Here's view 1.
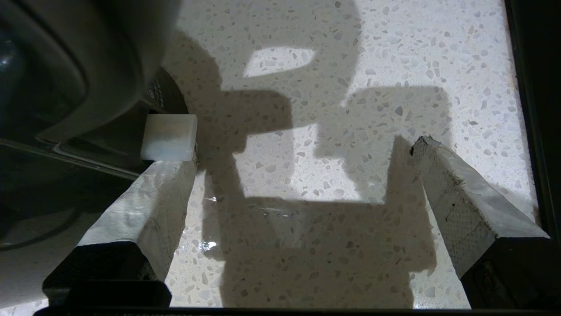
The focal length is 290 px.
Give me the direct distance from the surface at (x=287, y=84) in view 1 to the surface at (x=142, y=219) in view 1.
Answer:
About 94 millimetres
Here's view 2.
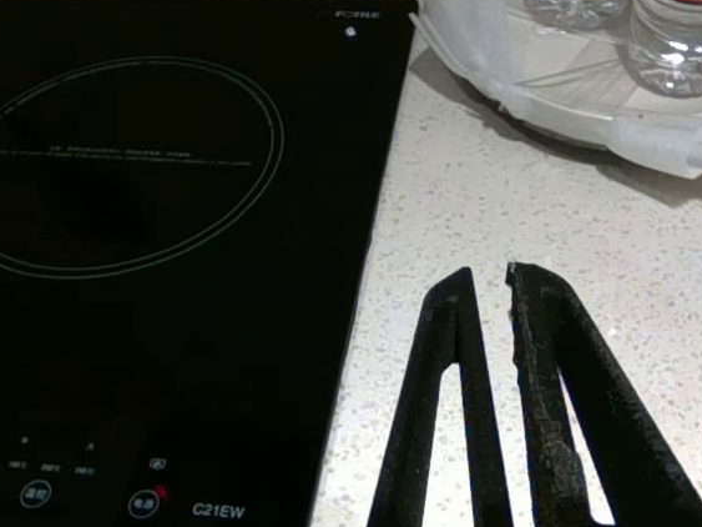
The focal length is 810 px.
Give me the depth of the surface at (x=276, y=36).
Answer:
About 540 millimetres
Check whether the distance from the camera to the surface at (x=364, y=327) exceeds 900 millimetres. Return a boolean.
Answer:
False
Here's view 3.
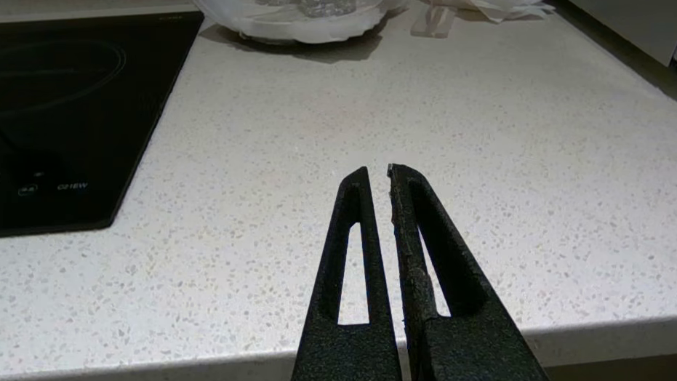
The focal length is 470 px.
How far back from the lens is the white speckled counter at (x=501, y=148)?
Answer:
About 359 millimetres
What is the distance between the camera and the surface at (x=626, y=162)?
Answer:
About 339 millimetres
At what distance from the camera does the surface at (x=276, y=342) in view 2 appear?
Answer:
About 374 millimetres
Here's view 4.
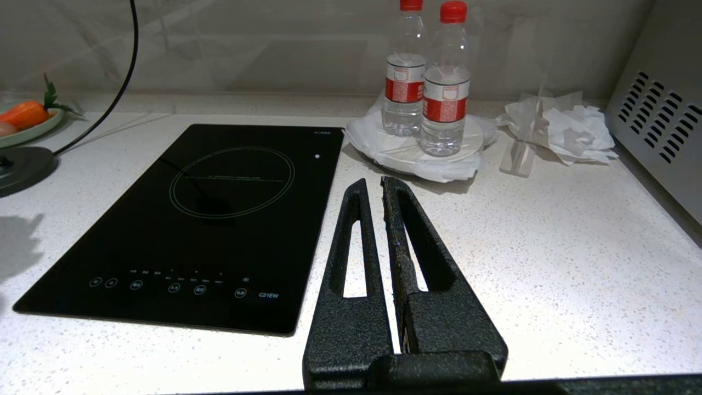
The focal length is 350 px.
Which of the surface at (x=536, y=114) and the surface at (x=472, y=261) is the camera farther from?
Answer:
The surface at (x=536, y=114)
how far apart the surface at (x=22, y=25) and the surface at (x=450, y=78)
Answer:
About 792 millimetres
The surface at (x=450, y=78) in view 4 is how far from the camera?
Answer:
About 453 millimetres
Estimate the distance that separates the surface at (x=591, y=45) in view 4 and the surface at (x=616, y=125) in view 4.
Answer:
About 141 millimetres
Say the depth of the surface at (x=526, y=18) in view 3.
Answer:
About 577 millimetres
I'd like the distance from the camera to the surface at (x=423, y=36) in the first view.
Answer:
About 140 millimetres
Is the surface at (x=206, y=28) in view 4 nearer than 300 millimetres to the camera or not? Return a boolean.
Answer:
False
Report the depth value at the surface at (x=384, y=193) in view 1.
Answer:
About 125 millimetres
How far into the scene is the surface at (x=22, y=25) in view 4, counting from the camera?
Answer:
About 664 millimetres
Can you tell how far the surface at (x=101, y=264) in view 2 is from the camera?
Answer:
About 418 millimetres
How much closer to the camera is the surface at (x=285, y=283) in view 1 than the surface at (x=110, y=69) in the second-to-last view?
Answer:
367 millimetres
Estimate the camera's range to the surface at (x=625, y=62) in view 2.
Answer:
About 445 millimetres
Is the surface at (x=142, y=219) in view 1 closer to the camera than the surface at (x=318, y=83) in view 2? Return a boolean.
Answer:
True
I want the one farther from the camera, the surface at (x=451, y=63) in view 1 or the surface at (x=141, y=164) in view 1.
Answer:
The surface at (x=451, y=63) in view 1
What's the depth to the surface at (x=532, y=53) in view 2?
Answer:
About 456 millimetres
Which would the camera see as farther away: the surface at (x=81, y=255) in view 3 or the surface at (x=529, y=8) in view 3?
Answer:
The surface at (x=529, y=8) in view 3
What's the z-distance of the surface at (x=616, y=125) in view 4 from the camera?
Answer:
About 570 millimetres
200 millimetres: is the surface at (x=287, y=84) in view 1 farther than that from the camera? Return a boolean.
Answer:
False
